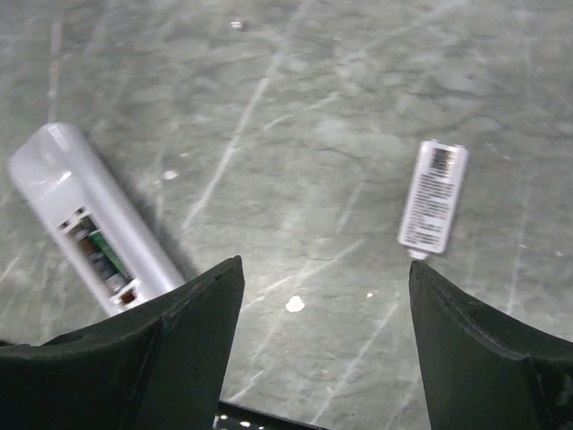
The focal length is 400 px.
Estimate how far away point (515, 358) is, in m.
0.059
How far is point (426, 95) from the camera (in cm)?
20.6
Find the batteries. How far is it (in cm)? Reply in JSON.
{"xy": [102, 257], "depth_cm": 22.6}
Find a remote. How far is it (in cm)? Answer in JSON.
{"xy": [95, 220], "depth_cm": 22.3}
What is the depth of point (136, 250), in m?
0.224
